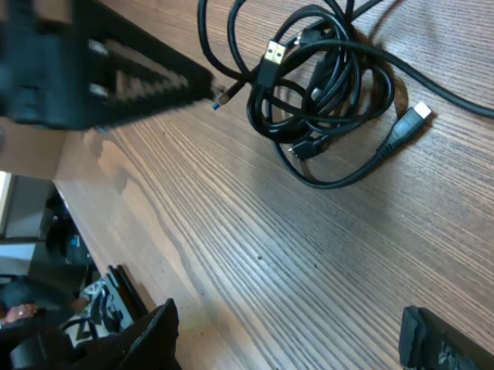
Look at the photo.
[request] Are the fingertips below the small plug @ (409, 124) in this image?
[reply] Yes.
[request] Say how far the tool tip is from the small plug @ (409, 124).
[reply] Around 7.2in.
